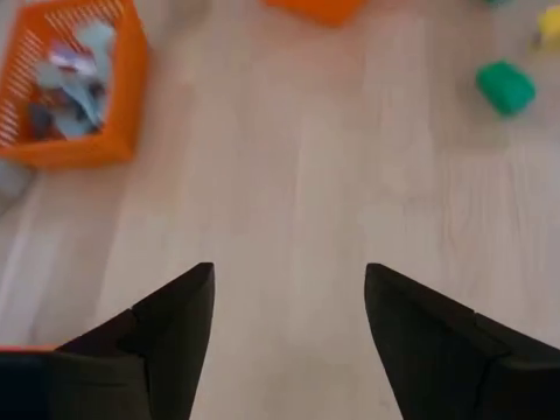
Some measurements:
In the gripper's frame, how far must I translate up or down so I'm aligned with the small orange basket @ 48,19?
up by 10.6 centimetres
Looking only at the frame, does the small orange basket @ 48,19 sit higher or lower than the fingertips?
higher
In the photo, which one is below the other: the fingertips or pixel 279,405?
pixel 279,405
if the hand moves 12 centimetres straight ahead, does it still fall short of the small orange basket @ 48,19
yes
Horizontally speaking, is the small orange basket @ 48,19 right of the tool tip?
no
